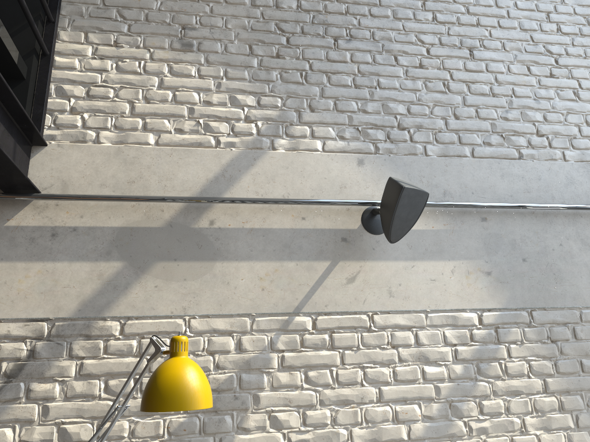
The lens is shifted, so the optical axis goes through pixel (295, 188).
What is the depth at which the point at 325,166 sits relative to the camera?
2526mm

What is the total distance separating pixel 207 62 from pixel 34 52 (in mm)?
790

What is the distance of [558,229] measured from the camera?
2.65 m

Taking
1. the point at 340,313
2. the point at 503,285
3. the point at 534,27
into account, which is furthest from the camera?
the point at 534,27

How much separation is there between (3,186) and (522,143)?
256 centimetres

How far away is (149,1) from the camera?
2.65 meters

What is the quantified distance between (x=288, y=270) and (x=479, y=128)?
52.2 inches

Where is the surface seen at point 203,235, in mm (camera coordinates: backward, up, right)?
(-2301, -216, -412)

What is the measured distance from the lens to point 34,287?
210cm

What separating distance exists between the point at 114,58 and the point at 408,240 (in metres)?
1.70

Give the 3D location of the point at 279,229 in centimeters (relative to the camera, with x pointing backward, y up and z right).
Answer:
(-238, -19, -7)

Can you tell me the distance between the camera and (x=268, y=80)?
8.64 feet

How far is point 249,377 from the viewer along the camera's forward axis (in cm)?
214

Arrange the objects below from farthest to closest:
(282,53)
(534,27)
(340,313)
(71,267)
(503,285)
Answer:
1. (534,27)
2. (282,53)
3. (503,285)
4. (340,313)
5. (71,267)

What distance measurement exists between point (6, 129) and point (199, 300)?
3.39 feet

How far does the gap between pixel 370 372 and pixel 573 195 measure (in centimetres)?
148

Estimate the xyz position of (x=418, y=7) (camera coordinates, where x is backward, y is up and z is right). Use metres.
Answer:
(-2.97, 1.05, 0.72)

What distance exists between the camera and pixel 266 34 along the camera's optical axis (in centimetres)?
272

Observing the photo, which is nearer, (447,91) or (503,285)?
(503,285)

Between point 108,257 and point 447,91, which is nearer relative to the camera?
point 108,257

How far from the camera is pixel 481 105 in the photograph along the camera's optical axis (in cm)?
282

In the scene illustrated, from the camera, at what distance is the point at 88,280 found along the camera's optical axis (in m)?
2.15
